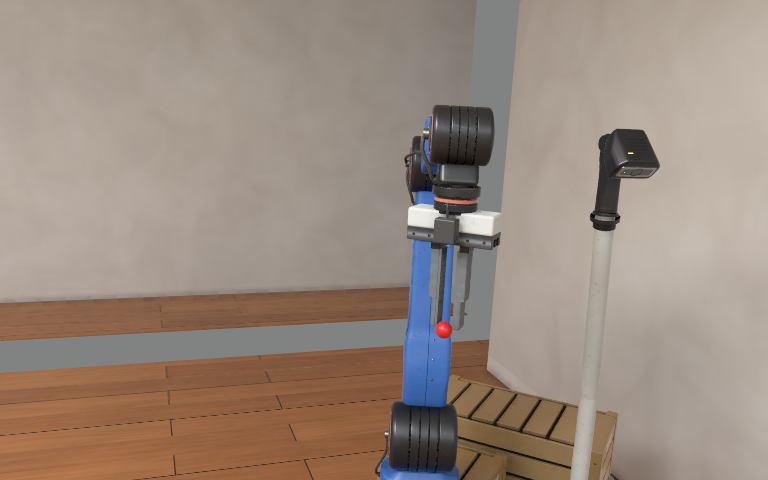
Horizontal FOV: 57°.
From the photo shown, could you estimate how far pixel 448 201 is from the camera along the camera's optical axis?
3.254 feet

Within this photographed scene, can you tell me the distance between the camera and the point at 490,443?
73.70 inches

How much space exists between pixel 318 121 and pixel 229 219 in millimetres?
830

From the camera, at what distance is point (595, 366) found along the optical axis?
1536 mm

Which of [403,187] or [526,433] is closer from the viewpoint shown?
[526,433]

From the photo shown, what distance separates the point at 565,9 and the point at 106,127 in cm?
265.0

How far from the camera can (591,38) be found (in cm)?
261.8

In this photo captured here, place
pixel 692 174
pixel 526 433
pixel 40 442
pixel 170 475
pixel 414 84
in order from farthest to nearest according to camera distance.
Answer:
pixel 414 84 > pixel 40 442 > pixel 170 475 > pixel 692 174 > pixel 526 433

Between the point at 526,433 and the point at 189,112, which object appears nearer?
the point at 526,433

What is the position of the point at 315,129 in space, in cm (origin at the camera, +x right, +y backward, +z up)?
(-43.2, -443.3, 69.7)

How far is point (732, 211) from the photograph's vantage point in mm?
2005

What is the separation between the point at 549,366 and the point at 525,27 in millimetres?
1462

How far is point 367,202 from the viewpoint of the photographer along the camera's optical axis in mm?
4647

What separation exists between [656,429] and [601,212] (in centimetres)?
122.3

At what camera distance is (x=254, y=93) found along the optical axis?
4266 mm

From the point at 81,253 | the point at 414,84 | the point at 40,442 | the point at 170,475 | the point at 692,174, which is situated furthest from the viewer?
the point at 414,84

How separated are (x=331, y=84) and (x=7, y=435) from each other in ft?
8.87

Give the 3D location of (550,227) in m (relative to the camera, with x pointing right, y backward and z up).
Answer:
(0.688, -2.900, 0.052)

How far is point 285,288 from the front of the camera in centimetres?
459.0

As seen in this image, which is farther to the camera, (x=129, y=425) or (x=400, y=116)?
(x=400, y=116)

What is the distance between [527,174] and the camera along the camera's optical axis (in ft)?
10.06

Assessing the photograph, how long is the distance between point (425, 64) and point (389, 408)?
8.085 feet

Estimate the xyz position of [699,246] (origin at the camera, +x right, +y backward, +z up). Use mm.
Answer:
(955, -2126, -20)
